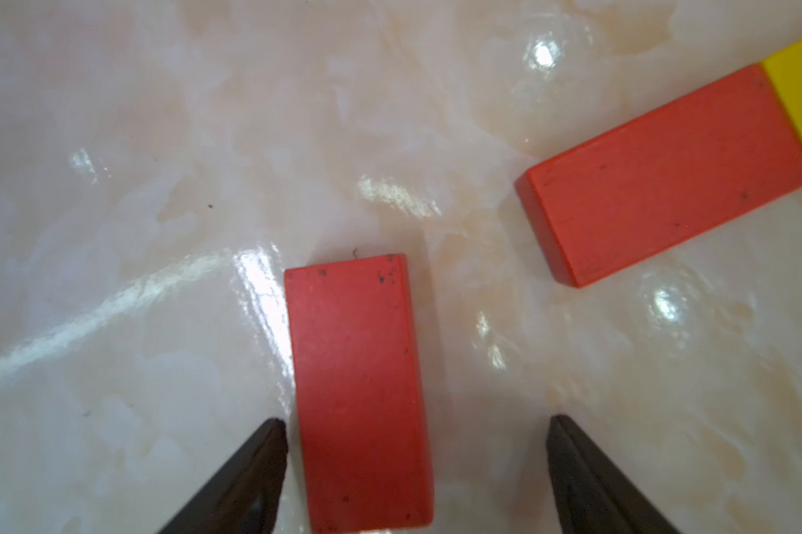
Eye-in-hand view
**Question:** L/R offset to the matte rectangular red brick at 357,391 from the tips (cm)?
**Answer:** Left 1.3 cm.

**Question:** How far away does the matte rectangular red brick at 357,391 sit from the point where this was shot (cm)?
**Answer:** 8.8 cm.

